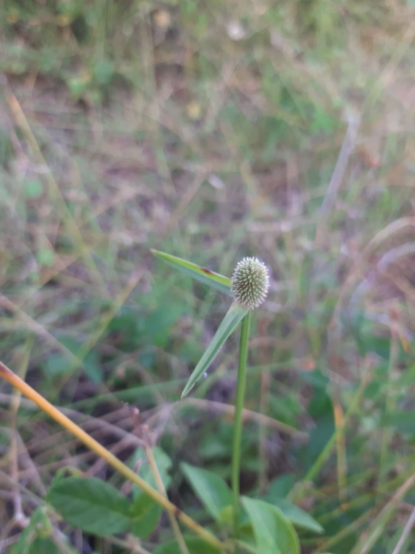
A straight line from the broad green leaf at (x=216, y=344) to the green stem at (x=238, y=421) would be 2 centimetres long.
